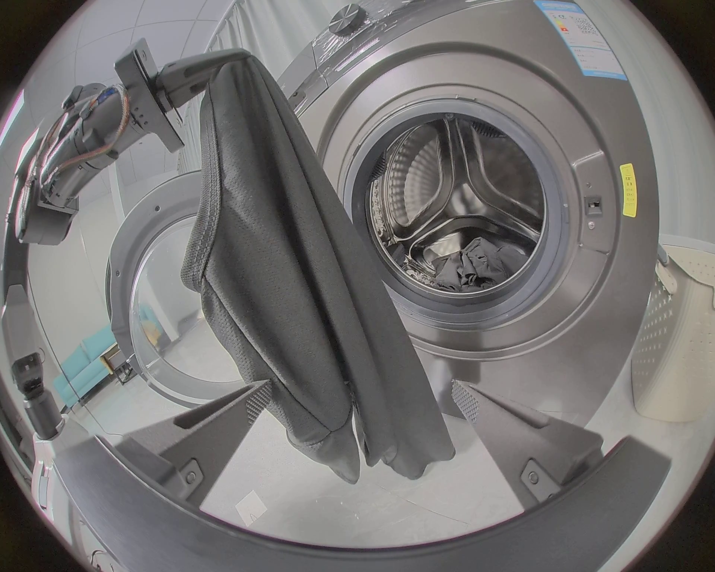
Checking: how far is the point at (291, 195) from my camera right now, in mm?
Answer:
I'd estimate 99 millimetres.
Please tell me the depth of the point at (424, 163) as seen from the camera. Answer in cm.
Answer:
Close to 45.5 centimetres.
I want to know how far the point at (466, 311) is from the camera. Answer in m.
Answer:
I'd say 0.285 metres.
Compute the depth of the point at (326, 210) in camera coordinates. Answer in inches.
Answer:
Somewhere near 4.3 inches.
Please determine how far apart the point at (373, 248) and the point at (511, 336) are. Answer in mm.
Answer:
Estimated: 286 millimetres.
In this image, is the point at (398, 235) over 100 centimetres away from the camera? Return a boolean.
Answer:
False
